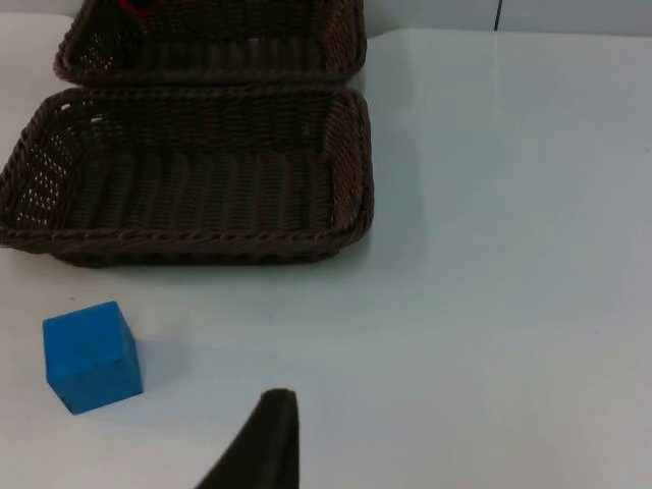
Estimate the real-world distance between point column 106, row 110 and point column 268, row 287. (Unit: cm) 23.8 cm
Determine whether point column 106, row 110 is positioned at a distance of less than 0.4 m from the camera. Nope.
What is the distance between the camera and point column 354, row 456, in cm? Depth: 40.4 cm.
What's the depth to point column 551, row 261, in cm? Around 50.3 cm.
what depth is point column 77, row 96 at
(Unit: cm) Its depth is about 57.2 cm.
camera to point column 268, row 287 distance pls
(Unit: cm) The camera is 49.7 cm from point column 268, row 287.
